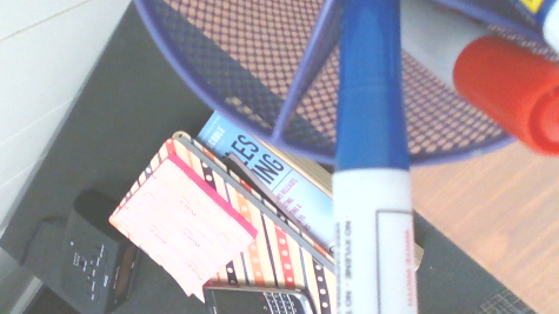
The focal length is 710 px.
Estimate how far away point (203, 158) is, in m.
0.592
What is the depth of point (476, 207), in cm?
26.4
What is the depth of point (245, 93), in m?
0.171
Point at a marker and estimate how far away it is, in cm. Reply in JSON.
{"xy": [534, 97], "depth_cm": 11.7}
